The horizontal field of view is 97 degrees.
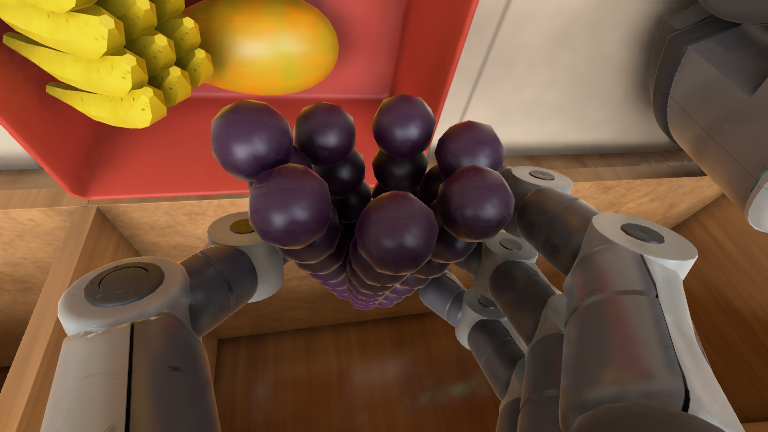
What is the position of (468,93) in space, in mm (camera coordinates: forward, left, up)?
(496, -123, 178)

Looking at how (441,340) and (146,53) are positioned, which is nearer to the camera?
(146,53)

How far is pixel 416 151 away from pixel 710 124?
0.460 m

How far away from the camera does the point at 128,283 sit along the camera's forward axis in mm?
90

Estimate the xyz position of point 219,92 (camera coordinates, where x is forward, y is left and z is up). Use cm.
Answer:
(42.2, 20.3, 15.3)

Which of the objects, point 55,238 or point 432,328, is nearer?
point 55,238

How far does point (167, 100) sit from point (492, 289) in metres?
0.284

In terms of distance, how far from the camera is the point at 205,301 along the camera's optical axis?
102mm

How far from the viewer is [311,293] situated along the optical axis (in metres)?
0.717

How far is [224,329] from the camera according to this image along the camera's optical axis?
2.633 ft

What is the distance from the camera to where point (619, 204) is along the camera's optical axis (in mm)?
625

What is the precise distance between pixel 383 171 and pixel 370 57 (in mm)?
340

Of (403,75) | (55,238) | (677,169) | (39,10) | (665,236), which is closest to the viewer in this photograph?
(665,236)

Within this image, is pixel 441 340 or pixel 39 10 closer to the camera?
pixel 39 10

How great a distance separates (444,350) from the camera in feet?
2.988

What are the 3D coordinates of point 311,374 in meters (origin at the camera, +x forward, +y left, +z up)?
(0.833, 0.177, -0.387)

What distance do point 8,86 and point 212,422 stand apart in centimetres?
33.1

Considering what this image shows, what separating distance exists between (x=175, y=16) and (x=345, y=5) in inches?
6.95

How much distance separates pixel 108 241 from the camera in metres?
0.418

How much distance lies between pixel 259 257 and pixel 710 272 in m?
0.914

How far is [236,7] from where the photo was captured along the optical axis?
0.299 m

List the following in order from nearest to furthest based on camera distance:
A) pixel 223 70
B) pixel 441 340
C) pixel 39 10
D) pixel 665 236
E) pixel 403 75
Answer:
pixel 665 236
pixel 39 10
pixel 223 70
pixel 403 75
pixel 441 340

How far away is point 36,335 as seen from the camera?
31.6 centimetres
